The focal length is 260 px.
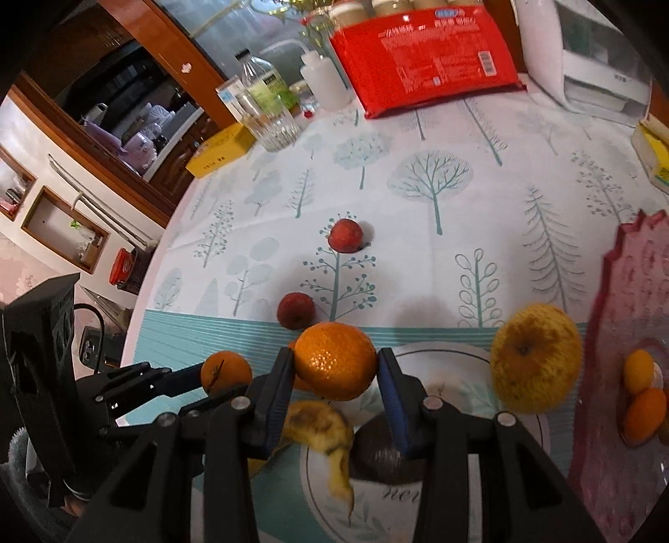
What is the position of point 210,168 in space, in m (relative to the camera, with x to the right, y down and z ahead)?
(-0.294, -0.280, 0.502)

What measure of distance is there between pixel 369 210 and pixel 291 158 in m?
0.202

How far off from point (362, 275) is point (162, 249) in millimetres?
463

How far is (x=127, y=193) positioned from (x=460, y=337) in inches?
53.93

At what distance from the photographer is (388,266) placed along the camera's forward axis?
228 millimetres

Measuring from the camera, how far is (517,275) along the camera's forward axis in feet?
0.572

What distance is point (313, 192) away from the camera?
0.314 m

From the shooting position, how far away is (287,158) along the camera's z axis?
38.1cm

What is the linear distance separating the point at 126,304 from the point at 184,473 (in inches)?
66.64

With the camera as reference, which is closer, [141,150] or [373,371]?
[373,371]

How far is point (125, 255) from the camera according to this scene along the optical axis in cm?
99.9

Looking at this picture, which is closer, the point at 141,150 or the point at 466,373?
the point at 466,373

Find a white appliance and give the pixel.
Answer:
(586, 54)

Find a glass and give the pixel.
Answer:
(275, 125)

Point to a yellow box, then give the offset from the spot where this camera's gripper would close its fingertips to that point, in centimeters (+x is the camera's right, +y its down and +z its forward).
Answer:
(220, 150), offset (-25.3, -33.5, 33.0)

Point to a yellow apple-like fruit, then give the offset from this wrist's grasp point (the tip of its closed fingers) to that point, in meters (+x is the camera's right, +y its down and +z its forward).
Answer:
(534,356), offset (0.111, 0.003, -0.022)

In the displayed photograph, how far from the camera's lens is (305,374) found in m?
0.111

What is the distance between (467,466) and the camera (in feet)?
0.159

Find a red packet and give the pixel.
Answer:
(426, 58)

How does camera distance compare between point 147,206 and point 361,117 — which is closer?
point 361,117

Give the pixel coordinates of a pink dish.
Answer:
[627,301]

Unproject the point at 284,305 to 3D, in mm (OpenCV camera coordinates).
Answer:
(-44, 16, 219)

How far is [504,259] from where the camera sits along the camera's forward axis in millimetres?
185
